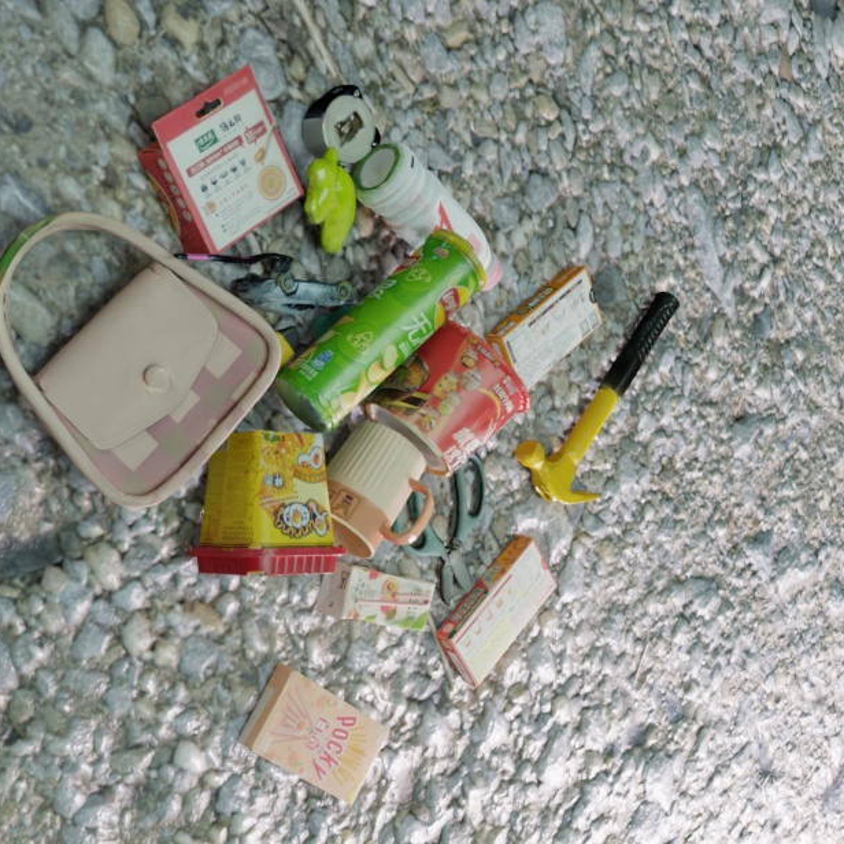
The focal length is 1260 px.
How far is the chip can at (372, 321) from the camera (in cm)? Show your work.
Opposite edges: (292, 412), (471, 247)
Actual span parallel to the image plane ≈ 22.4 cm
Apparent span = √((471 − 292)² + (412 − 247)²) = 243 px
Depth = focal length × actual span ÷ apparent span = 1260 × 22.4 ÷ 243 = 116.1 cm
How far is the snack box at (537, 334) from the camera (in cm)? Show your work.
Opposite edges: (495, 347), (587, 269)
Actual span parallel to the image plane ≈ 13.3 cm
Apparent span = √((587 − 495)² + (347 − 269)²) = 121 px
Depth = focal length × actual span ÷ apparent span = 1260 × 13.3 ÷ 121 = 138.5 cm
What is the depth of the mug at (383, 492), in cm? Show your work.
Opposite edges: (367, 420), (367, 558)
Actual span parallel to the image plane ≈ 13.0 cm
Apparent span = 558 − 420 = 138 px
Depth = focal length × actual span ÷ apparent span = 1260 × 13.0 ÷ 138 = 118.7 cm
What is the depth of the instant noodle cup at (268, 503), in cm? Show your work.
Opposite edges: (192, 551), (344, 551)
Actual span parallel to the image plane ≈ 13.4 cm
Apparent span = 344 − 192 = 152 px
Depth = focal length × actual span ÷ apparent span = 1260 × 13.4 ÷ 152 = 111.1 cm
